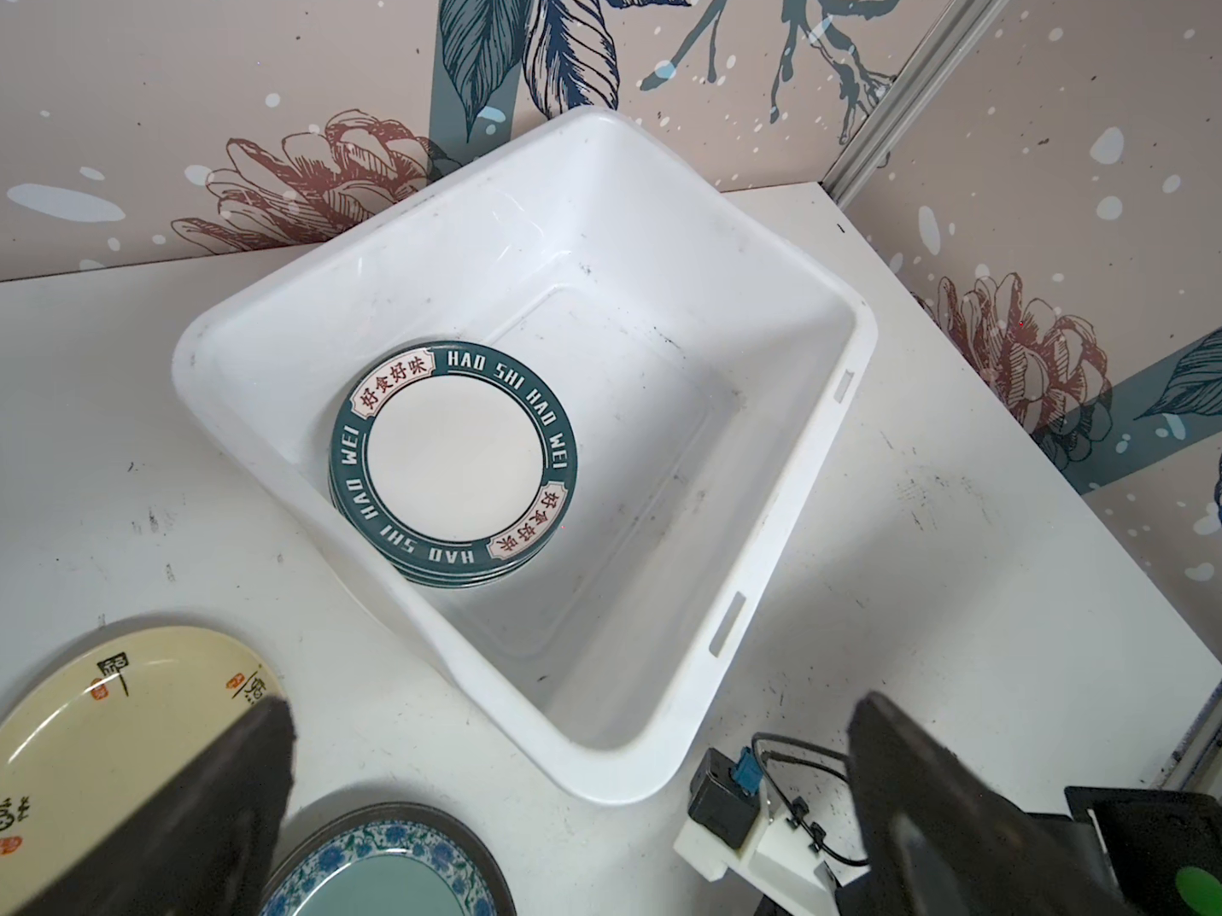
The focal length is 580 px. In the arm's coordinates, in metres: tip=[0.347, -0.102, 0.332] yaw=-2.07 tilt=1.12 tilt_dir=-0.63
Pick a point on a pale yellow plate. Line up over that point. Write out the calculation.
Pale yellow plate: pixel (106, 769)
Going straight down, the gripper lands at: (420, 812)
Error right in the image ≈ -0.169 m
Error up in the image ≈ 0.017 m
Image right, in the arm's axes = (cos(yaw), sin(yaw)) = (cos(-2.07), sin(-2.07)) = (-0.479, -0.878)
Image up, in the arm's axes = (-sin(yaw), cos(yaw)) = (0.878, -0.479)
Move = error right · image right + error up · image up = -0.169 · (-0.479, -0.878) + 0.017 · (0.878, -0.479) = (0.096, 0.140) m
New position = tip + move = (0.347, -0.102) + (0.096, 0.140) = (0.443, 0.038) m
Distance to move = √(0.096² + 0.140²) = 0.170 m
Lined up to begin with (within 0.02 m)? 0.170 ≥ 0.02, so no
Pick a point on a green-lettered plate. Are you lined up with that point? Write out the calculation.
Green-lettered plate: pixel (453, 463)
Going straight down, the gripper lands at: (420, 812)
Error right in the image ≈ -0.004 m
Error up in the image ≈ 0.206 m
Image right, in the arm's axes = (cos(yaw), sin(yaw)) = (cos(-2.07), sin(-2.07)) = (-0.479, -0.878)
Image up, in the arm's axes = (-sin(yaw), cos(yaw)) = (0.878, -0.479)
Move = error right · image right + error up · image up = -0.004 · (-0.479, -0.878) + 0.206 · (0.878, -0.479) = (0.183, -0.095) m
New position = tip + move = (0.347, -0.102) + (0.183, -0.095) = (0.530, -0.197) m
Distance to move = √(0.183² + (-0.095)²) = 0.206 m
Lined up (within 0.02 m)? 0.206 ≥ 0.02, so no
